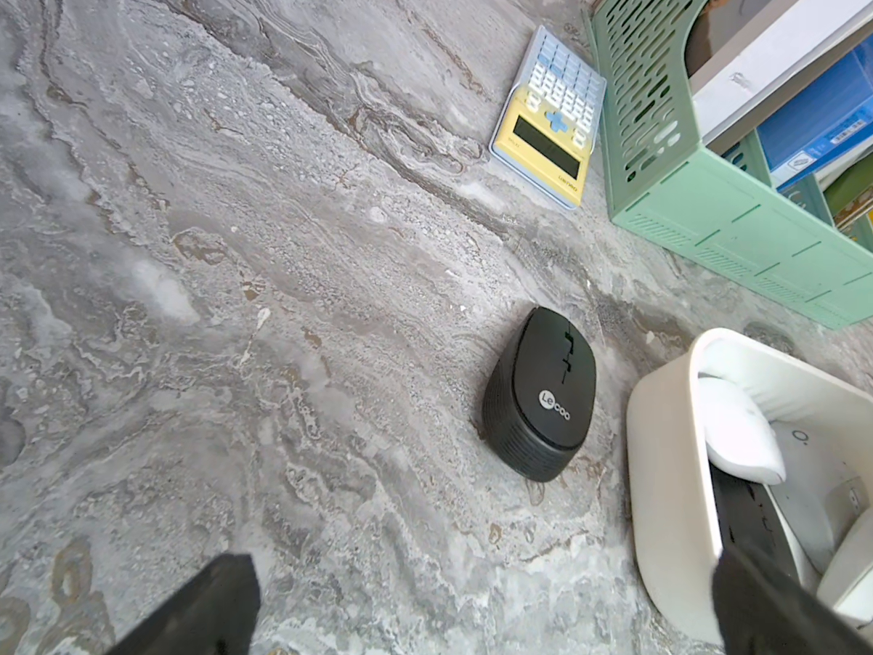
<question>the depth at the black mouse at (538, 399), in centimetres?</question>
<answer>24.5 centimetres from the camera.</answer>
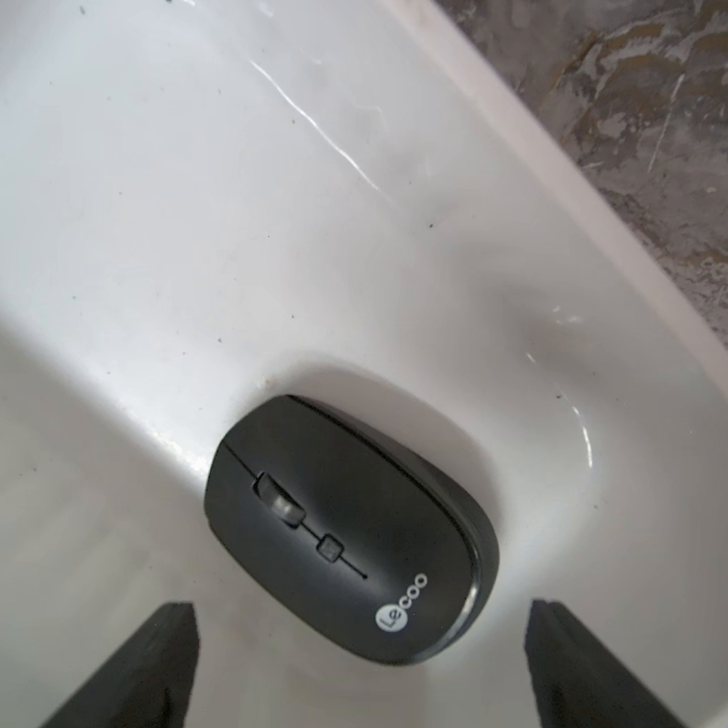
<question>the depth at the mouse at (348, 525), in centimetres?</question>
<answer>13.7 centimetres from the camera.</answer>
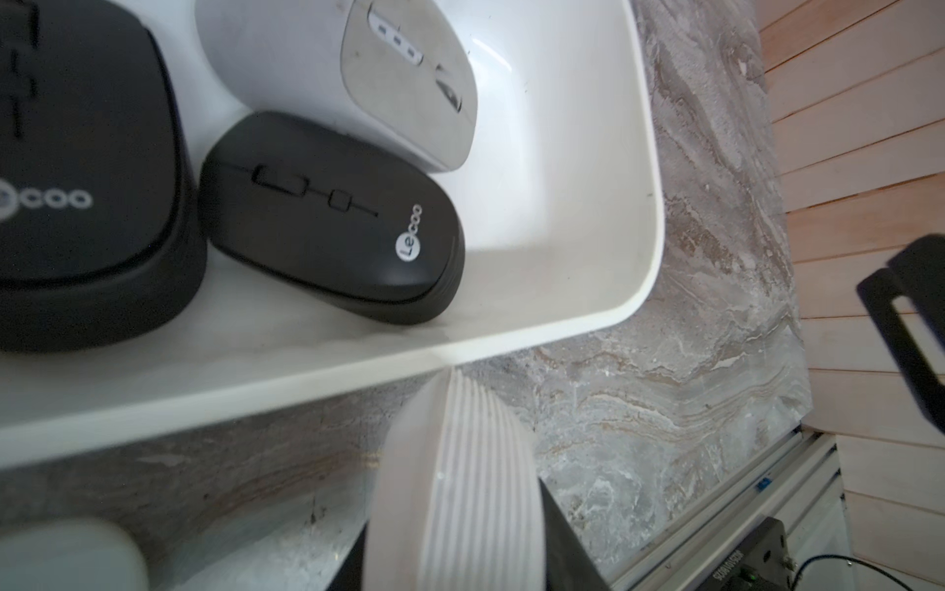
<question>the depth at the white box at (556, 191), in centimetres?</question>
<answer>18.0 centimetres from the camera.</answer>
